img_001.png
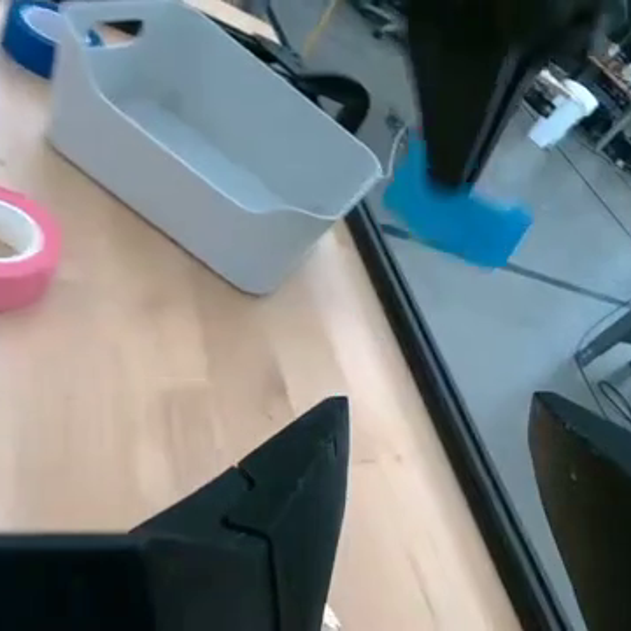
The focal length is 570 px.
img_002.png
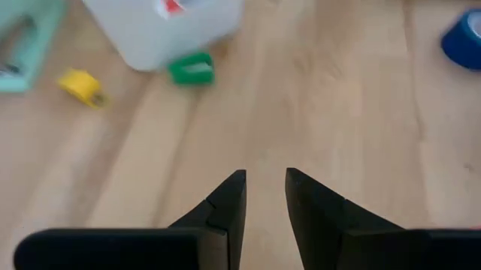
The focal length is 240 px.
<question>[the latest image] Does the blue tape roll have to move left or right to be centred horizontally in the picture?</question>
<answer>Left.</answer>
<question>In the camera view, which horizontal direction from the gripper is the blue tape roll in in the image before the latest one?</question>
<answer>Left.</answer>
